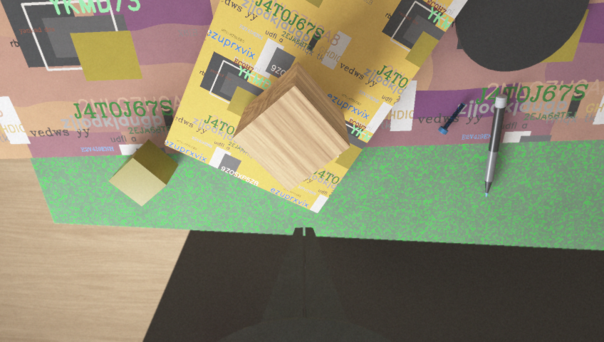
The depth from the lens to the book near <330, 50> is 0.25 meters.
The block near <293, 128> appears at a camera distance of 0.23 meters.
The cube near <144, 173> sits 0.30 meters from the camera.
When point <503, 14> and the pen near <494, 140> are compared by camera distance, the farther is the pen near <494, 140>.
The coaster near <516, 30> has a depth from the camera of 0.27 meters.
